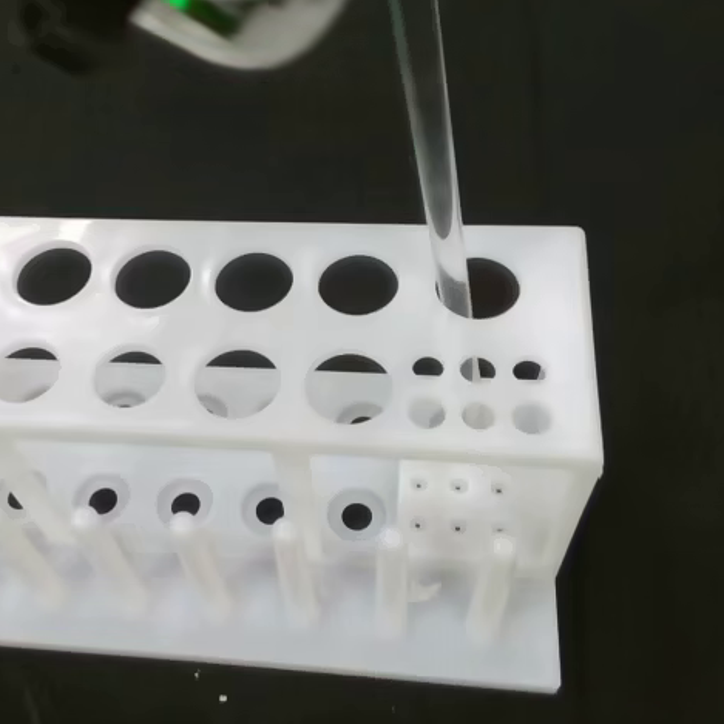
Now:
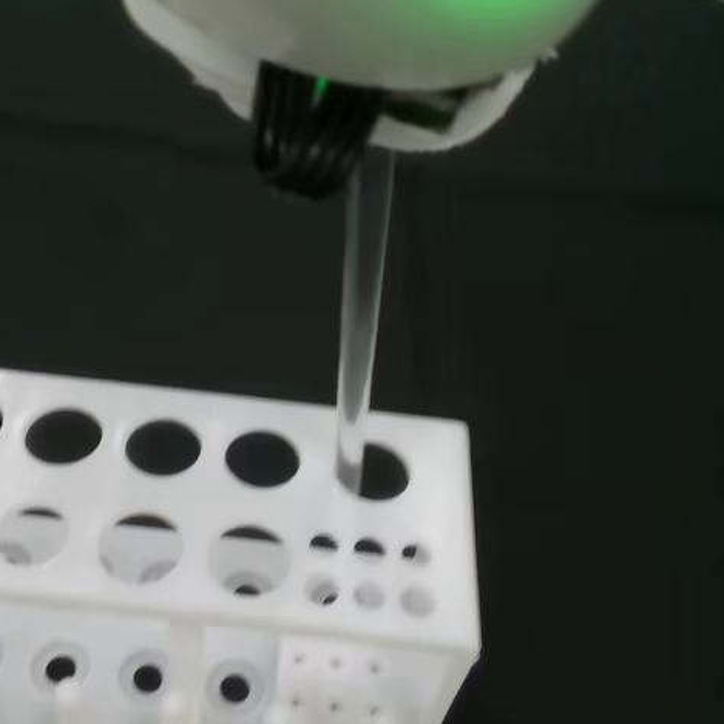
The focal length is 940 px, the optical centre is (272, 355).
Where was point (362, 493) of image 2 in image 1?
[467, 312]
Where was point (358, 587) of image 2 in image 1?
[467, 407]
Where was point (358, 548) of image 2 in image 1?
[465, 369]
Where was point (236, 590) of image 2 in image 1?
[350, 420]
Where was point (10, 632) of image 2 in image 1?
[130, 473]
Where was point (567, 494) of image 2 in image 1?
[707, 298]
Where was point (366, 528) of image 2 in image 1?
[473, 348]
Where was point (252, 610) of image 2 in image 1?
[354, 437]
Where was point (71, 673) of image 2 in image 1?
[193, 509]
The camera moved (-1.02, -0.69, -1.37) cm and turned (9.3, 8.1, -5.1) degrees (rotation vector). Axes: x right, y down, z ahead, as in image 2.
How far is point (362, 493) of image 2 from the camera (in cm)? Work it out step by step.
Match in image 1: (467, 312)
Lens distortion: small
With the camera's turn undone = (467, 312) rotated by (-9.3, -8.1, 5.1) degrees = (328, 476)
Shift in x = 328 - 362 = -34 px
Pixels from centre = 328 - 272 = 56 px
Depth = (focal length * move right - pixels from centre * move ahead) / shift = (940 * (-1.02) - 56 * (-1.37)) / (-34) = (-958.8 - (-76.72)) / (-34) = -882.08 / (-34) = 25.9 cm
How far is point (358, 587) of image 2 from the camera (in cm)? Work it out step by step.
Match in image 1: (467, 407)
Lens distortion: small
With the camera's turn undone = (467, 407) rotated by (-9.3, -8.1, 5.1) degrees = (322, 572)
Shift in x = 322 - 358 = -36 px
Pixels from centre = 322 - 272 = 50 px
Depth = (focal length * move right - pixels from centre * move ahead) / shift = (940 * (-1.02) - 50 * (-1.37)) / (-36) = (-958.8 - (-68.5)) / (-36) = -890.3 / (-36) = 24.7 cm
